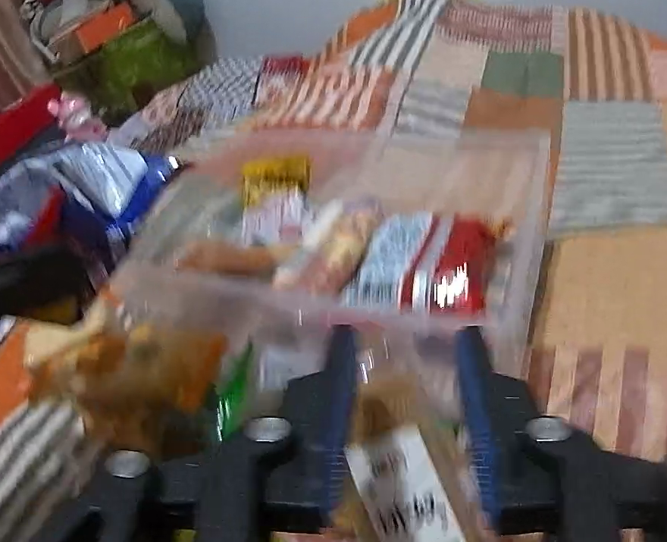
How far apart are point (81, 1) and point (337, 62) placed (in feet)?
4.534

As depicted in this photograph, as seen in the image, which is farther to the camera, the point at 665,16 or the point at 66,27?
the point at 66,27

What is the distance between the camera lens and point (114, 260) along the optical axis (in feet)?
0.509

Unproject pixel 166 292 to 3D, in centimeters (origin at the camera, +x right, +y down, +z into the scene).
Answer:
(-9.1, 1.3, 24.4)

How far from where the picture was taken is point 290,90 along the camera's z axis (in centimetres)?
65.3

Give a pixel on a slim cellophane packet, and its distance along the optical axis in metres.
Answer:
[417,515], 0.128 metres

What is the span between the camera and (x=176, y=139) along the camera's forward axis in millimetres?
1051

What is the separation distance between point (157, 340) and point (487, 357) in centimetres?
17.4

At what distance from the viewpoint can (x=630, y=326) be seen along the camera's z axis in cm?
20.5

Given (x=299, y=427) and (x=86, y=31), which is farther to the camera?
(x=86, y=31)

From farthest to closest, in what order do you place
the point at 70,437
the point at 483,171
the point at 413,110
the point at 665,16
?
the point at 665,16
the point at 413,110
the point at 483,171
the point at 70,437

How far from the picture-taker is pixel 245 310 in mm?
216

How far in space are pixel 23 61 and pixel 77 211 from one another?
1885 millimetres

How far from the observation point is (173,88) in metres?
1.169

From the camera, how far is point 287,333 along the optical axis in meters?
0.215

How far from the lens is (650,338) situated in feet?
0.633

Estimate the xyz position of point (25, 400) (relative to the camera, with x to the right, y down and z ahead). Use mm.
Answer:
(-235, 101, 288)

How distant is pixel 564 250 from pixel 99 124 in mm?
1142
